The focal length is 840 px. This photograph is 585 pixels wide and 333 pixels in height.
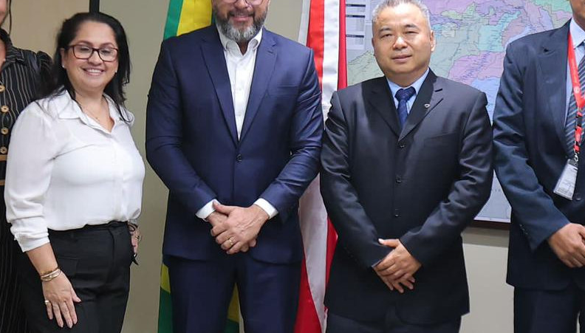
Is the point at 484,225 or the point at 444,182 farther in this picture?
the point at 484,225

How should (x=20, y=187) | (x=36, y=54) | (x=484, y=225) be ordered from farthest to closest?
(x=484, y=225)
(x=36, y=54)
(x=20, y=187)

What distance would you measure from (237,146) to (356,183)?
1.39 ft

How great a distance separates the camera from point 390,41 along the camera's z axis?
277 cm

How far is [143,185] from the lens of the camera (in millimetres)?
3754

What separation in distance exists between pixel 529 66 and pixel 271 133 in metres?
0.87

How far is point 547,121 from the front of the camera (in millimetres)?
2691

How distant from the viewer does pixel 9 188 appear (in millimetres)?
2376

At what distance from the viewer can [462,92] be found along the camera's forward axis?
2.76 meters

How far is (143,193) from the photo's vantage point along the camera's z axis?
3.71 metres

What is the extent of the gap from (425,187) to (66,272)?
114 cm

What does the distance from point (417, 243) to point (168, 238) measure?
34.1 inches

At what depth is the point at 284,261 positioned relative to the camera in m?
2.88

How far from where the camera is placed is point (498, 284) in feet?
11.2

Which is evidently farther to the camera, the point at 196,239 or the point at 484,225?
the point at 484,225

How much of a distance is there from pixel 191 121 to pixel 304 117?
0.39 meters

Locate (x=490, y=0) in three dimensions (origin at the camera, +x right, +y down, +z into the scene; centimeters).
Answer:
(78, -65, 338)

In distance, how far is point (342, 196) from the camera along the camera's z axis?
2.73m

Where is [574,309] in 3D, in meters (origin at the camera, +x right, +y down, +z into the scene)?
(0.89, 0.45, 2.70)

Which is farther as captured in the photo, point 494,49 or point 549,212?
point 494,49

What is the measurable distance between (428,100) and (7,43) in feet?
4.46

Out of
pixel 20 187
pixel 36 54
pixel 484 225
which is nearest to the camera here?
pixel 20 187

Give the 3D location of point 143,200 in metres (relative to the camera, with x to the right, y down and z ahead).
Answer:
(-0.66, 0.15, 3.71)
